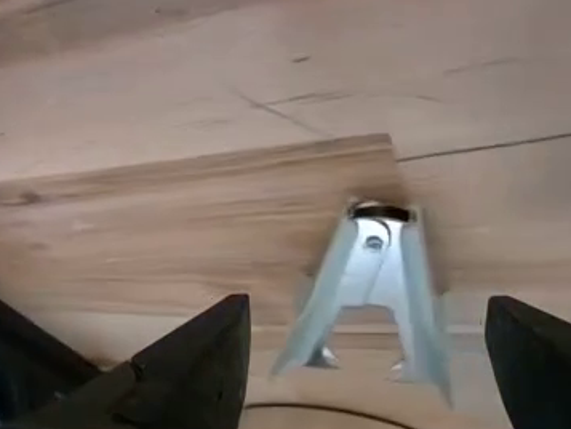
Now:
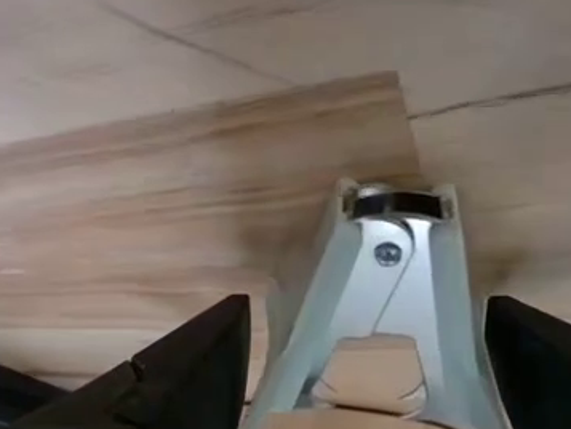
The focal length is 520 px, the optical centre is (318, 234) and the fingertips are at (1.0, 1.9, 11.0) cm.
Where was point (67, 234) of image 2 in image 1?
[165, 231]
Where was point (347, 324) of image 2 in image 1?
[347, 296]
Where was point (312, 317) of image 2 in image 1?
[322, 292]
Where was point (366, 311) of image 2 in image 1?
[359, 286]
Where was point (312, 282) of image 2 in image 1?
[322, 264]
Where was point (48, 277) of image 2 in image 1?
[140, 267]
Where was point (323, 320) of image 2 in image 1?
[330, 295]
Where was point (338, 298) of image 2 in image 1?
[340, 277]
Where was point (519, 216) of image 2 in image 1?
[468, 232]
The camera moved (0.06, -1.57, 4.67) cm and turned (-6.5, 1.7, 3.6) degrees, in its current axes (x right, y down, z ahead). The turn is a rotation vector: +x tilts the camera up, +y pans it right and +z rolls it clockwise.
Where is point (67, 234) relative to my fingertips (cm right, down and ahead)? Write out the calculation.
Same point in image 1: (165, 231)
Lens distortion: small
Without the rotation = (165, 231) rotated by (6.5, -1.7, -3.6) degrees = (145, 182)
Shift in x = 145 - 67 = 78 px
Pixels from centre = 145 - 318 = -173 px
Depth = (focal length * move right - pixels from centre * move ahead) / shift = (520 * 0.06 - (-173) * 4.67) / 78 = (31.2 - (-807.91)) / 78 = 839.11 / 78 = 10.8 cm
Right of the camera = (x - centre x) * depth / focal length = (67 - 318) * 10.8 / 520 = -5.2 cm
Down from the camera = (y - centre y) * depth / focal length = (234 - 234) * 10.8 / 520 = 0.0 cm
From the fingertips = (right, down, depth) - fingertips = (-5.2, 0.0, 10.8) - (1.0, 1.9, 11.0) = (-6.2, -1.9, -0.2) cm
Is that point where the fingertips would close? no
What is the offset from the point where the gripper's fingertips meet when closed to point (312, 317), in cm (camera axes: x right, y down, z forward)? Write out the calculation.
Same point in image 1: (322, 292)
Lens distortion: small
Without the rotation = (322, 292) rotated by (6.5, -1.7, -3.6) degrees = (308, 233)
Shift in y = 233 - 317 = -84 px
Pixels from centre = 233 - 234 = -1 px
Depth = (focal length * move down - pixels from centre * move ahead) / shift = (520 * (-1.57) - (-1) * 4.67) / (-84) = (-816.4 - (-4.67)) / (-84) = -811.73 / (-84) = 9.7 cm
Right of the camera = (x - centre x) * depth / focal length = (312 - 318) * 9.7 / 520 = -0.1 cm
Down from the camera = (y - centre y) * depth / focal length = (317 - 234) * 9.7 / 520 = 1.5 cm
From the fingertips = (right, down, depth) - fingertips = (-0.1, 1.5, 9.7) - (1.0, 1.9, 11.0) = (-1.1, -0.4, -1.3) cm
Is that point where the fingertips would close? yes
